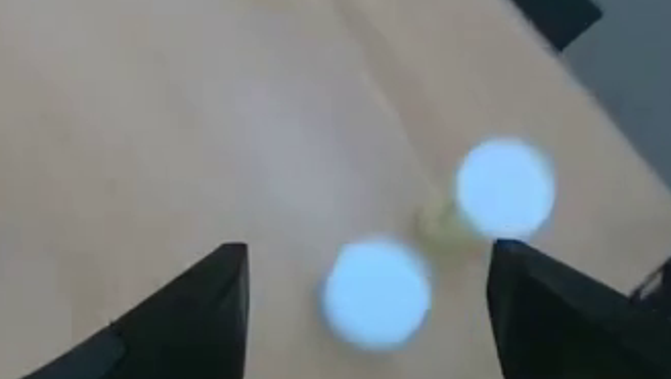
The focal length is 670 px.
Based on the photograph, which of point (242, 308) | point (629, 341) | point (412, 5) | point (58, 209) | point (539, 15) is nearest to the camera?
point (629, 341)

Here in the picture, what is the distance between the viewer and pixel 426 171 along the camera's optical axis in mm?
238

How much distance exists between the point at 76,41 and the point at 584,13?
1.953 ft

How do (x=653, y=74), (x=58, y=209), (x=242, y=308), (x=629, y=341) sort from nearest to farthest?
1. (x=629, y=341)
2. (x=242, y=308)
3. (x=58, y=209)
4. (x=653, y=74)

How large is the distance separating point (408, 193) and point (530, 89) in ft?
0.199

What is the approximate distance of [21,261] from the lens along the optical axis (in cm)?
36.2

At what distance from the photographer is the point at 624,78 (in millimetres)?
1234

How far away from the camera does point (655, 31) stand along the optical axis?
1.257m

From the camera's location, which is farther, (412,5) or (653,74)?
(653,74)

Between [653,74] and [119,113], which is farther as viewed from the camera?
[653,74]

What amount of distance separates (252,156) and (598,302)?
164 millimetres

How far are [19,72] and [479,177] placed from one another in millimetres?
165

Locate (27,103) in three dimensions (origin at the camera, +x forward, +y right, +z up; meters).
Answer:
(0.230, -0.109, 0.030)

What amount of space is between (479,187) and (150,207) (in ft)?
0.377

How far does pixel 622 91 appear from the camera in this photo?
4.033 feet

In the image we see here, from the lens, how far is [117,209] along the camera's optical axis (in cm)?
22.7

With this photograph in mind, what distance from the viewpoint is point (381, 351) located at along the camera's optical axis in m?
0.227

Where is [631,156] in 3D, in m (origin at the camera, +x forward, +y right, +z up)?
(0.246, 0.107, 0.012)

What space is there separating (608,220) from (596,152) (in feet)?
0.081

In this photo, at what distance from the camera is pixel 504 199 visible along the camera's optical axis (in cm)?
17.3

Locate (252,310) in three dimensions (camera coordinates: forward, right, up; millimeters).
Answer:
(226, -28, -40)

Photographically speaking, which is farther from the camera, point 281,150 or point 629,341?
point 281,150

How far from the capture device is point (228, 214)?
0.230 meters
